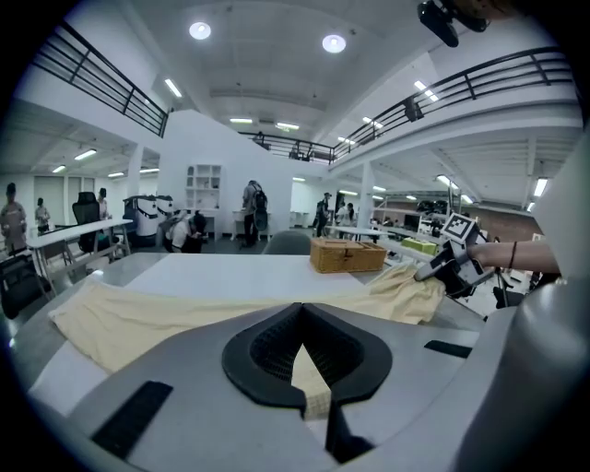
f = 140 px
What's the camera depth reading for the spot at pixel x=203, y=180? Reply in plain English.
Estimated at 10 ft.
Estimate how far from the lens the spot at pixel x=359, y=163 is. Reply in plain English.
11 ft from the camera.
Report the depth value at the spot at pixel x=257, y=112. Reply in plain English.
Roughly 18 ft from the viewpoint.
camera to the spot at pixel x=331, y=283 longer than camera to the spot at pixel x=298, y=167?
No
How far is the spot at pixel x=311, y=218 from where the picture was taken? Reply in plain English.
Roughly 22 ft from the viewpoint.
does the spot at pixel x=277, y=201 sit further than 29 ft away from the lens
No
